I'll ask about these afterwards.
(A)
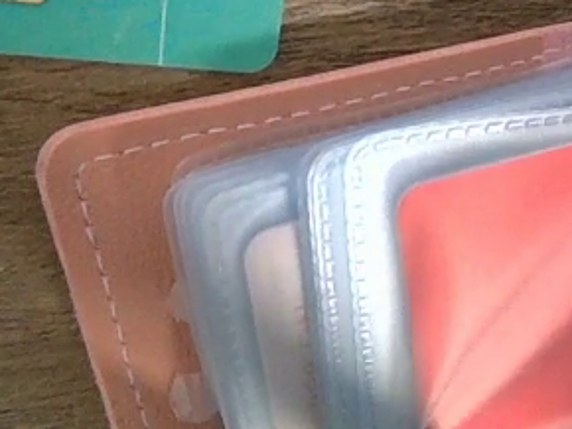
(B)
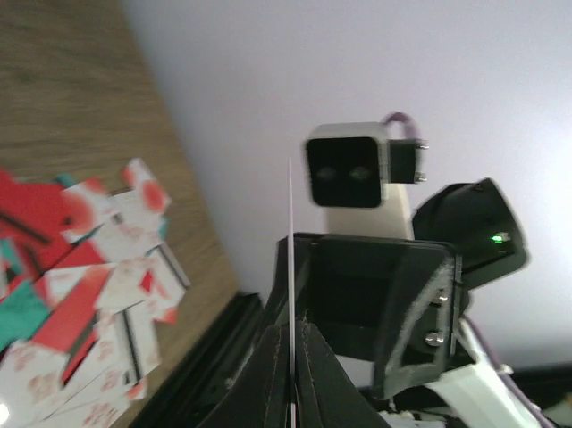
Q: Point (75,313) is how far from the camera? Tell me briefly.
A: The depth is 35.8 centimeters.
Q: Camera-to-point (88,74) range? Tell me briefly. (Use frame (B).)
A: I'd say 47.7 centimeters.
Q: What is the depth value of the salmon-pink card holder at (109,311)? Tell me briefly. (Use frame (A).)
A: Its depth is about 8.6 centimeters.
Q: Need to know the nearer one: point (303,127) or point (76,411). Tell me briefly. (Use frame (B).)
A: Point (76,411) is nearer.
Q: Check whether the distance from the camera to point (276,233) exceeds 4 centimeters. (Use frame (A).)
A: Yes.
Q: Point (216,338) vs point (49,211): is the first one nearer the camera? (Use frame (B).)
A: No.
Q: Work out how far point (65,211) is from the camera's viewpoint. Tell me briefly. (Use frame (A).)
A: Estimated at 8.2 centimeters.
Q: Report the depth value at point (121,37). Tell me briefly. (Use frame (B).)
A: About 56.7 centimeters.
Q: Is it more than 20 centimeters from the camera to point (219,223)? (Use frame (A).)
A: No.
